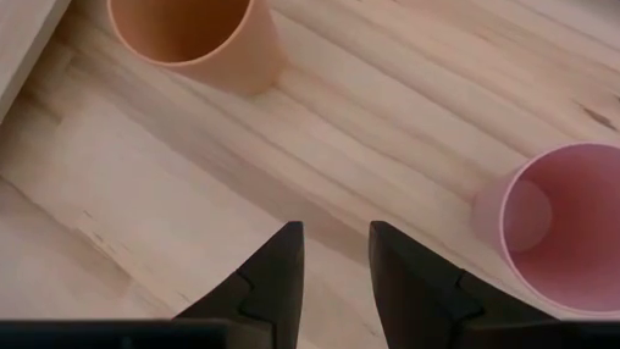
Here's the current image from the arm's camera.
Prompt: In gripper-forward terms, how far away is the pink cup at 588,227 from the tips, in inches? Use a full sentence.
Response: In the pointing direction, the distance still to close between the jaws and the pink cup at 588,227 is 4.8 in.

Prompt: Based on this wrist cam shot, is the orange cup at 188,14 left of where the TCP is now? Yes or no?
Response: yes

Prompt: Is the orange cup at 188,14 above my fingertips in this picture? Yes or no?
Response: Yes.

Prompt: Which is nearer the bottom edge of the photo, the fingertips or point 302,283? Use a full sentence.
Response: Point 302,283 is closer to the bottom edge than the fingertips.

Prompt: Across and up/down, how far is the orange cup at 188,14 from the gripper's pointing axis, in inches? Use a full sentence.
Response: To center the orange cup at 188,14 on the tool axis, the gripper moves 3.6 in to the left and 2.4 in up.

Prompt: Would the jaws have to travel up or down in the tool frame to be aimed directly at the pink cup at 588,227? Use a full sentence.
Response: In the gripper frame, pointing straight at the pink cup at 588,227 requires the gripper to move down.

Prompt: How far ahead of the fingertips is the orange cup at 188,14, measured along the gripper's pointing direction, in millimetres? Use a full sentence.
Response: The orange cup at 188,14 lies ahead of the gripper tips, along the gripper axis, by 195 mm.

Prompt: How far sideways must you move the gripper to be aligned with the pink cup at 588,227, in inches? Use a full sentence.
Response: The sideways correction needed to align the end effector with the pink cup at 588,227 is 6.5 in to the right.

